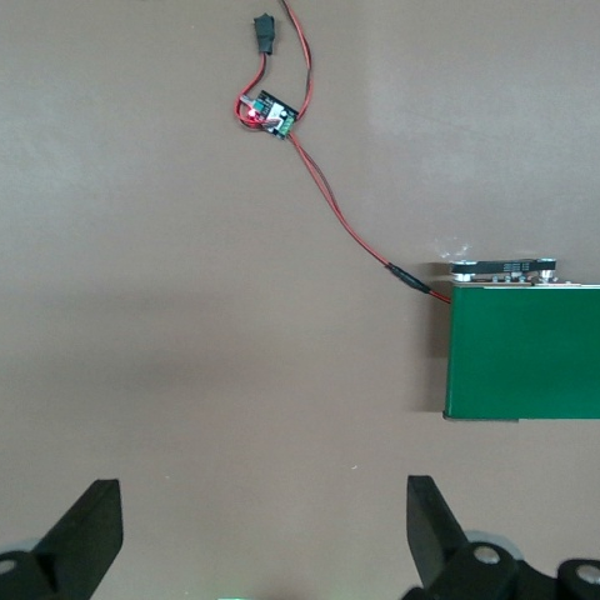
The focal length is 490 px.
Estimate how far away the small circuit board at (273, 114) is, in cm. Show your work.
Physical size ≈ 5.0 cm
Endpoints: (253, 102), (291, 126)
Size in pixels = sqrt((291 - 253)^2 + (126 - 102)^2) = 45 px
Depth = focal length * physical size / size in pixels = 490 * 5.0 / 45 = 54.4 cm
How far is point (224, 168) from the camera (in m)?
0.566
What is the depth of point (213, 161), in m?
0.565
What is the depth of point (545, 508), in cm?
63.5
